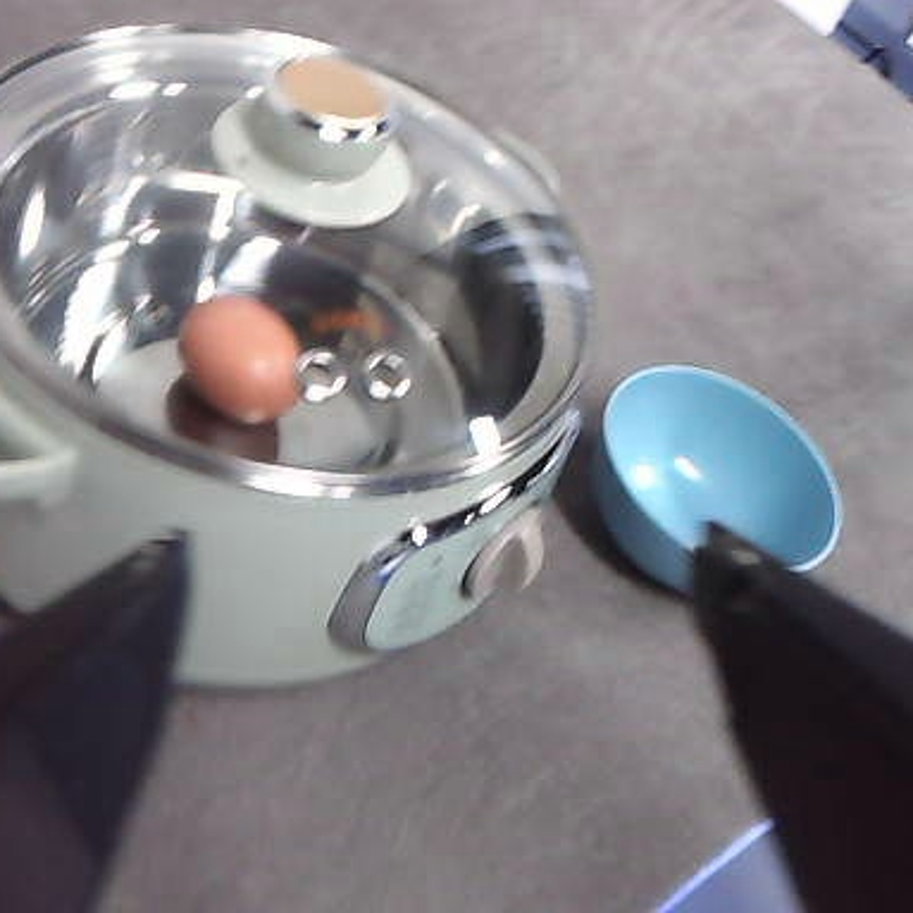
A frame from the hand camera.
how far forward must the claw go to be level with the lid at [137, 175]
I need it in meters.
0.319 m
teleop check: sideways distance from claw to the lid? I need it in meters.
Left by 0.124 m
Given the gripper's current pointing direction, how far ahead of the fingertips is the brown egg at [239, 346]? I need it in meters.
0.276 m
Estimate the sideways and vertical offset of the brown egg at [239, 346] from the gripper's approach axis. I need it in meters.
Left by 0.079 m; down by 0.076 m
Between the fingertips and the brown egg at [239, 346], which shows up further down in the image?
The fingertips
